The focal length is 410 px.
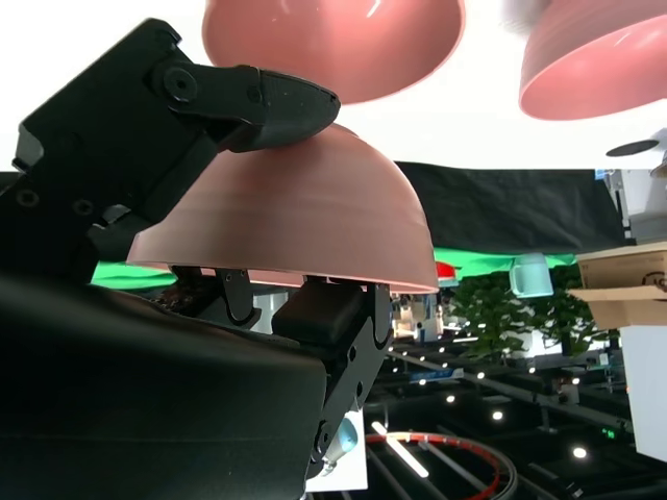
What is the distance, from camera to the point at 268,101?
0.094m

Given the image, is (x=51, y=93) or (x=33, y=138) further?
(x=51, y=93)

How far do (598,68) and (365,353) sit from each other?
27.5cm

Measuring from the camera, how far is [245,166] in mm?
116

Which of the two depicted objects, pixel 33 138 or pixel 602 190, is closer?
pixel 33 138

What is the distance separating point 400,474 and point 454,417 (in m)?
1.348

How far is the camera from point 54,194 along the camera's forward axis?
0.064 metres

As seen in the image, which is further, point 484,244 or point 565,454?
point 565,454

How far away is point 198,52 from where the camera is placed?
28.0 centimetres

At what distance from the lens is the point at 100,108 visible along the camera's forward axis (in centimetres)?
6.9

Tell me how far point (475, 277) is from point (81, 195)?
3.905 meters

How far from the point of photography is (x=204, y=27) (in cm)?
18.6

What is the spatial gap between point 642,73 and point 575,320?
12.977 ft

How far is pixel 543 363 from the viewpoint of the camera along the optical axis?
594.5 cm

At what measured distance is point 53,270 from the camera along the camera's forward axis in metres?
0.064

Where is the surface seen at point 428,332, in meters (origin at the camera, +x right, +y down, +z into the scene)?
(1.791, 1.559, 7.977)

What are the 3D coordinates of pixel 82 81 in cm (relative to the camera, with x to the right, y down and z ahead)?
(-4.3, -2.9, 6.8)

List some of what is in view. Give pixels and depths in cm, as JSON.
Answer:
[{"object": "held bowl", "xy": [303, 213], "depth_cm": 11.3}, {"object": "cardboard box", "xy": [624, 273], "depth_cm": 169.6}]
